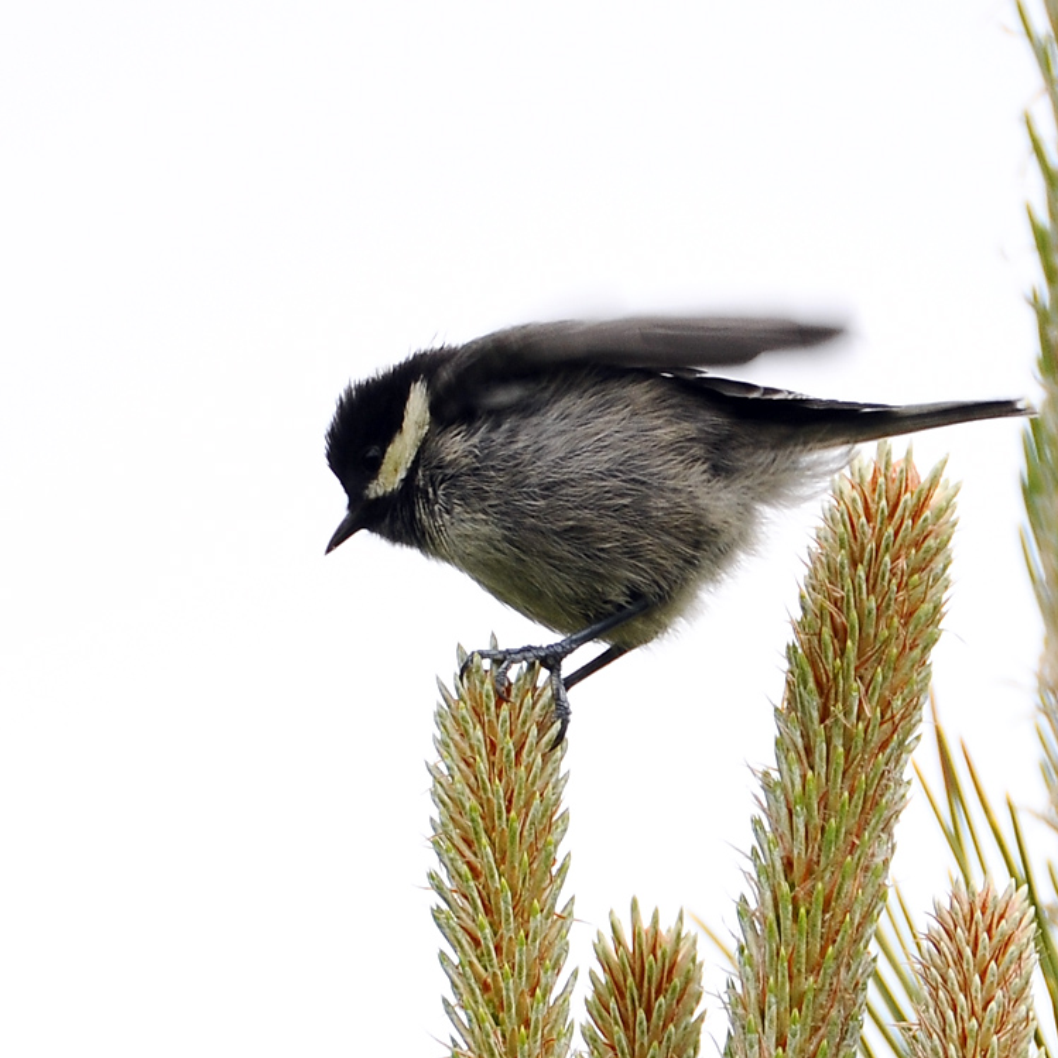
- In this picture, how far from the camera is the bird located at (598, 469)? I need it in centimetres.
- 30.8 cm.
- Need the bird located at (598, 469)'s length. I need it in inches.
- 4.1 in.
